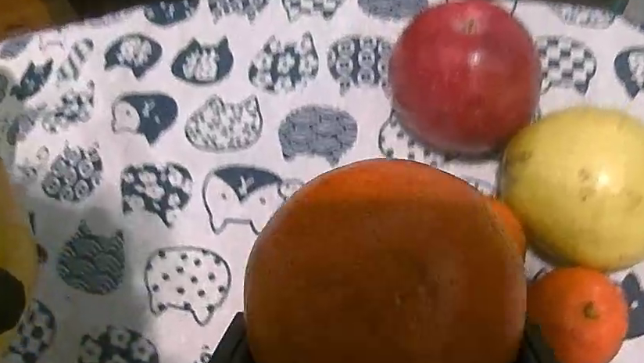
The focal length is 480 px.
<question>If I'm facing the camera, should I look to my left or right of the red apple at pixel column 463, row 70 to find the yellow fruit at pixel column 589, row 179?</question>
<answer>Left</answer>
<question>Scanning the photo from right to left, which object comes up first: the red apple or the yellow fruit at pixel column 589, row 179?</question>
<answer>The yellow fruit</answer>
